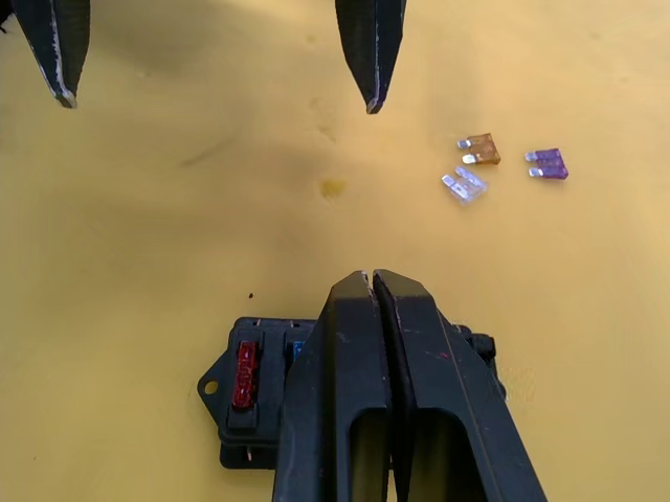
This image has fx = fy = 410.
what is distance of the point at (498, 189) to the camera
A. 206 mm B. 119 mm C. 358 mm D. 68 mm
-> A
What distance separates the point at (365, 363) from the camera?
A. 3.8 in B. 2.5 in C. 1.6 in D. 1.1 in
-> B
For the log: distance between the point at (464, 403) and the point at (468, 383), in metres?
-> 0.004 m
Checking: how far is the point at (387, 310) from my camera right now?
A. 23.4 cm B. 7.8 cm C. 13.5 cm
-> B
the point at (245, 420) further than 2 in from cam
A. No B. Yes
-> B
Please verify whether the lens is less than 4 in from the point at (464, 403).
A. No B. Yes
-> B
